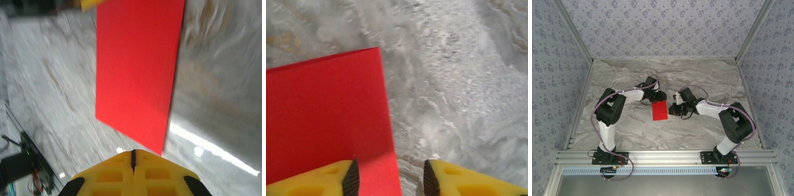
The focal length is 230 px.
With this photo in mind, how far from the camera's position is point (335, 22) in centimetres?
8.3

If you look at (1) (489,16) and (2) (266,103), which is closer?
(2) (266,103)

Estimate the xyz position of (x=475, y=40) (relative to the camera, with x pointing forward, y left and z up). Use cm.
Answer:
(13.5, -4.7, 3.4)

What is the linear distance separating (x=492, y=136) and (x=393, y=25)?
11.3 cm

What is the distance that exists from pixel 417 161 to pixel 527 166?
0.140 meters

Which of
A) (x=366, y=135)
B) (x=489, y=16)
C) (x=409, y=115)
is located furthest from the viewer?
(x=489, y=16)

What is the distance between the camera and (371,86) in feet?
0.302

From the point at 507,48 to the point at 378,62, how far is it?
108 millimetres

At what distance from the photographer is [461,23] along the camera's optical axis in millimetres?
126

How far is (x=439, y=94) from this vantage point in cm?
12.4

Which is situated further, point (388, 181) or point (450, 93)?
point (450, 93)

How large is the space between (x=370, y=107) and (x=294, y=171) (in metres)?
0.036

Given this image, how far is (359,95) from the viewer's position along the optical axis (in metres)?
0.089

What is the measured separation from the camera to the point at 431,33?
0.113 metres

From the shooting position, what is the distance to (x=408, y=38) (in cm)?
10.5

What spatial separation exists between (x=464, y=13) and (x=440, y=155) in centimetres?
8.1

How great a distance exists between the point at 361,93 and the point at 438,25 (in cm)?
5.6

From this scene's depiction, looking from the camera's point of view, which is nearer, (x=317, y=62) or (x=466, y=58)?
(x=317, y=62)

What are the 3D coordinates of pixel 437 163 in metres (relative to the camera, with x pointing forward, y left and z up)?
(0.086, -0.015, -0.024)

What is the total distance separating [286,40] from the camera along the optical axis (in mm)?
74

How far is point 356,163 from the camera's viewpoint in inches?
3.54

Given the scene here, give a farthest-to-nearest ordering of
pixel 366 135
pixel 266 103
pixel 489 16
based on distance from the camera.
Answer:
pixel 489 16
pixel 366 135
pixel 266 103

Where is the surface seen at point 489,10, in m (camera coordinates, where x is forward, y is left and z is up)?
(0.138, -0.056, 0.053)
